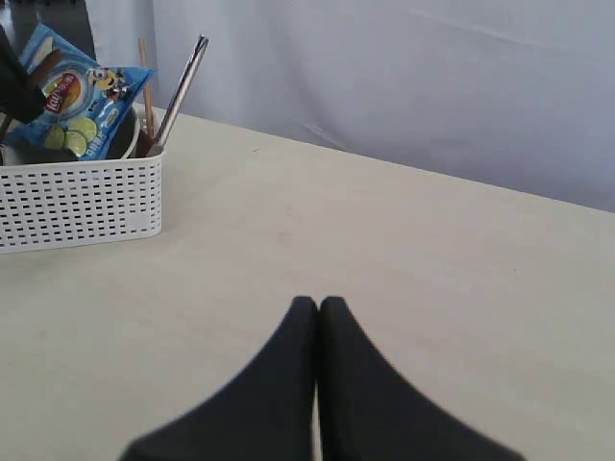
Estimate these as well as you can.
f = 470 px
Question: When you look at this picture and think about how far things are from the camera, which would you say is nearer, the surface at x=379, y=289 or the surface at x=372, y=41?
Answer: the surface at x=379, y=289

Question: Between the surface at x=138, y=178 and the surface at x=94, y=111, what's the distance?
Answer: around 7.2 cm

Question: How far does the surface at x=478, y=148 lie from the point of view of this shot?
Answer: around 87.0 cm

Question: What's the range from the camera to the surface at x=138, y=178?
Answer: around 44.4 cm

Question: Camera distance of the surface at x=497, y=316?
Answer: around 41.9 cm

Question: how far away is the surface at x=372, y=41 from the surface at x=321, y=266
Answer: around 54.9 cm

